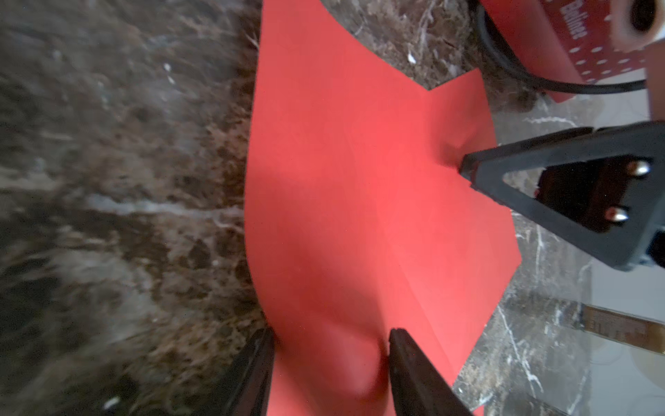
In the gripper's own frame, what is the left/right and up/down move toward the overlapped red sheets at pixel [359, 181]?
right 14 mm, up 47 mm
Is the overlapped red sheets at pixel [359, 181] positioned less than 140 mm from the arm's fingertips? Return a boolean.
true
